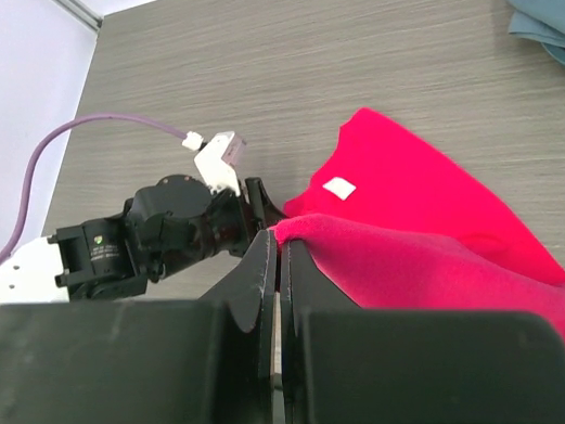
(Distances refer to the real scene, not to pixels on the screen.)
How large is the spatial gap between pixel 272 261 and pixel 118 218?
1.152 feet

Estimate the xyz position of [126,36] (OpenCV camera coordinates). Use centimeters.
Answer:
(-34.4, -38.7, 91.8)

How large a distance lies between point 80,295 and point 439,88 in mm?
499

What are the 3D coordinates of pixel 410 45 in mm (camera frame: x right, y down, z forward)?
(186, -243, 602)

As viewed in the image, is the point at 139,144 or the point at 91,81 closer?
the point at 139,144

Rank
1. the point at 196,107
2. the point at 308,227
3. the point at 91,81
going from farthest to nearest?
the point at 91,81
the point at 196,107
the point at 308,227

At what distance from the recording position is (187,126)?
0.760 meters

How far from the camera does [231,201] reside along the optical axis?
0.487m

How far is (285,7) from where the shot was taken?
729 mm

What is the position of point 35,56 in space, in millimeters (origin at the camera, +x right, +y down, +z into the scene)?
(-534, -334, 901)

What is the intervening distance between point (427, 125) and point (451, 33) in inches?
5.59

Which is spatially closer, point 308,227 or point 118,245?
point 308,227

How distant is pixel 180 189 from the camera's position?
413mm

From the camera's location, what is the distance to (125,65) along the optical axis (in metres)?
0.892

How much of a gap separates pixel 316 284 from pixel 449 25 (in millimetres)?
605

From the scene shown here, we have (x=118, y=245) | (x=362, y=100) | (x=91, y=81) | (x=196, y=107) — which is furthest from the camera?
(x=91, y=81)

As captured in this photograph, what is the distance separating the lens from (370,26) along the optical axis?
0.641 metres

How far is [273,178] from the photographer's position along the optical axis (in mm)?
648

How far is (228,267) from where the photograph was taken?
2.109 feet

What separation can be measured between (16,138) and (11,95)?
0.283 feet

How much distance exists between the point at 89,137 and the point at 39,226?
0.211m

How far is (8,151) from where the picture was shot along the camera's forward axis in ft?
2.818

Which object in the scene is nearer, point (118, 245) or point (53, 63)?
point (118, 245)
